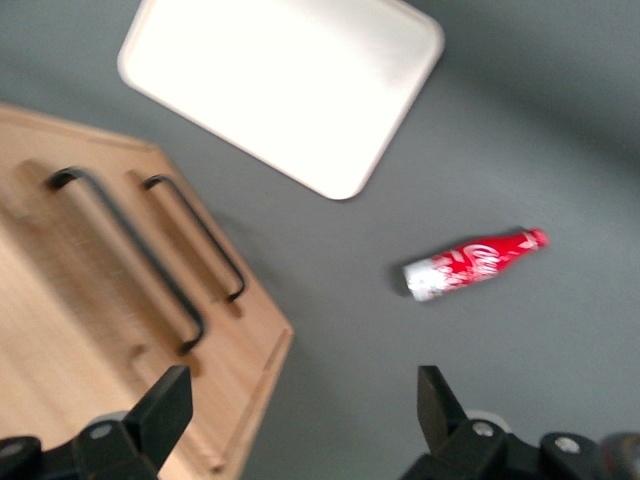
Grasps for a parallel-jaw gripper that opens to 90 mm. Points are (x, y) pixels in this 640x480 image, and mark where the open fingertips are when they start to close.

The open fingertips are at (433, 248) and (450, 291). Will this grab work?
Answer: Yes

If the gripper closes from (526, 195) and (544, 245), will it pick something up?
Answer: No

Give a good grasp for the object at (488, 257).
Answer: [[445, 238], [478, 286]]

